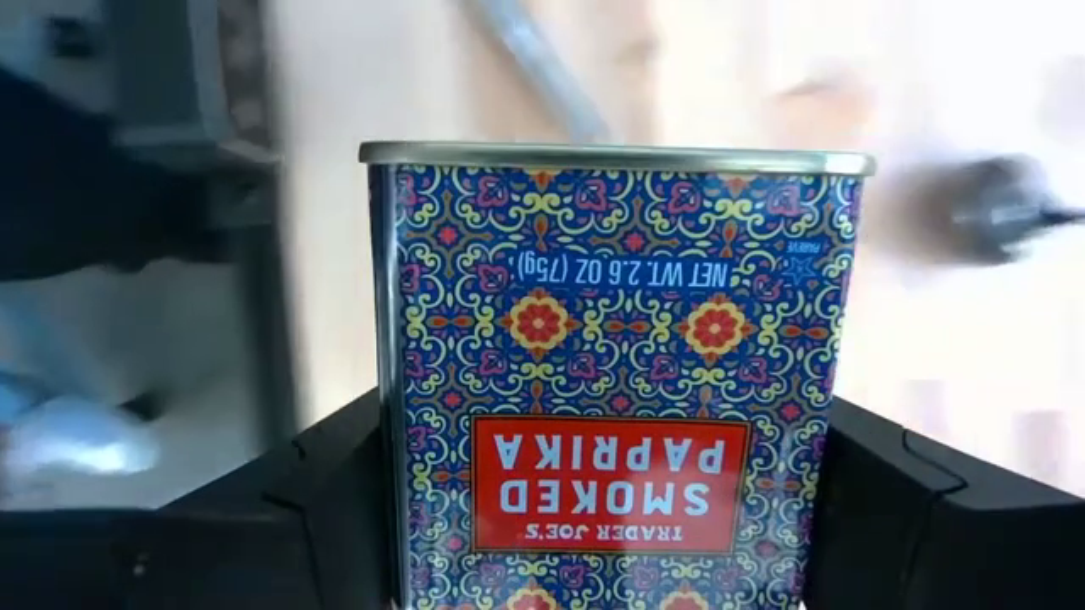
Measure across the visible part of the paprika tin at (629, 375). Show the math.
True size ≈ 5.8 cm
Edges: (378, 375), (834, 375)
Size in pixels = 834 − 378 = 456 px
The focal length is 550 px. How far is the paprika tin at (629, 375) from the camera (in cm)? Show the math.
Distance = focal length × true size ÷ size in pixels = 550 × 5.8 ÷ 456 = 7.0 cm
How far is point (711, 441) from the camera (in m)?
0.071
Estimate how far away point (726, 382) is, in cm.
6.9
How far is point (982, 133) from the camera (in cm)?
22.8
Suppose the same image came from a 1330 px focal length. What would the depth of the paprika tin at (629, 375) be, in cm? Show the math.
Distance = focal length × true size ÷ size in pixels = 1330 × 5.8 ÷ 456 = 16.9 cm
